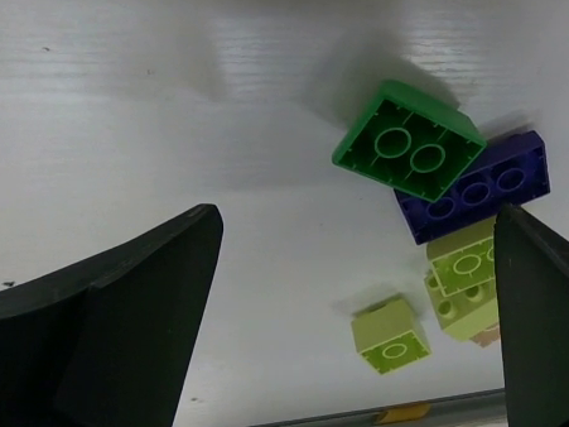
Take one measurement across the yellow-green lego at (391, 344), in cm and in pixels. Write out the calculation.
Physical size ≈ 3.6 cm
Edge pixels: (375, 307), (401, 367)
Apparent size = sqrt((401 - 375)^2 + (367 - 307)^2) = 65 px
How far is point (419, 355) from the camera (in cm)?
26.5
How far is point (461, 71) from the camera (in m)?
0.183
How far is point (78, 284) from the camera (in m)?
0.089
